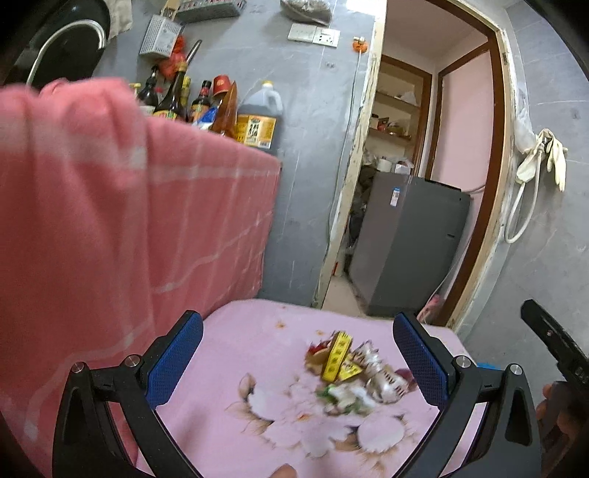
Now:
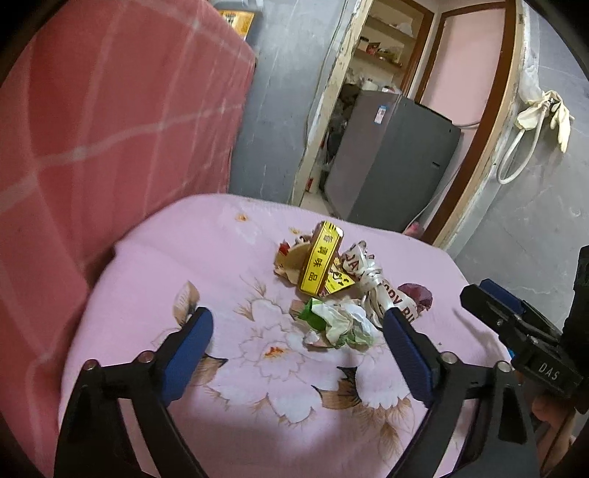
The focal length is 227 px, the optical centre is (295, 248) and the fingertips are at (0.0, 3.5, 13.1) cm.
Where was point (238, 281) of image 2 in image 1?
[280, 372]
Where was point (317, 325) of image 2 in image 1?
[332, 400]
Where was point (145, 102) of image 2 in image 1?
[206, 243]
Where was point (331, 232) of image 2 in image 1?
[344, 339]
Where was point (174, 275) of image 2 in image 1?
[234, 366]
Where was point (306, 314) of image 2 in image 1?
[325, 393]
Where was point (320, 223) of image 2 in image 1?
[336, 333]
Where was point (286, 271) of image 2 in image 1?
[313, 365]
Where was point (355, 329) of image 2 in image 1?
[357, 402]
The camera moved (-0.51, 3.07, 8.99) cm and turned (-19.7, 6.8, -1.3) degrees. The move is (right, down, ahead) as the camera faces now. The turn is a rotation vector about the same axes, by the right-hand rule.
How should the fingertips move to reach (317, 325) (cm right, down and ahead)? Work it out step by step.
In image 1: (332, 400)
Lens distortion: too large to triangulate
Depth ≈ 13.7 cm
Right of the camera ≈ 1.4 cm
Down from the camera ≈ 4.9 cm
Offset = (right, down, depth) - fingertips = (1.4, 4.9, 13.7) - (0.0, 3.5, 13.1) = (1.4, 1.4, 0.6) cm
Would the fingertips close on that exact spot? maybe
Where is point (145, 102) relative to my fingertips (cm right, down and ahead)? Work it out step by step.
In image 1: (206, 243)
Lens distortion: too large to triangulate
Depth ≈ 12.3 cm
Right of the camera ≈ -12.2 cm
Down from the camera ≈ -11.8 cm
Offset = (right, down, depth) - fingertips = (-12.2, -11.8, 12.3) - (0.0, 3.5, 13.1) = (-12.2, -15.3, -0.8) cm
Would the fingertips close on that exact spot? no
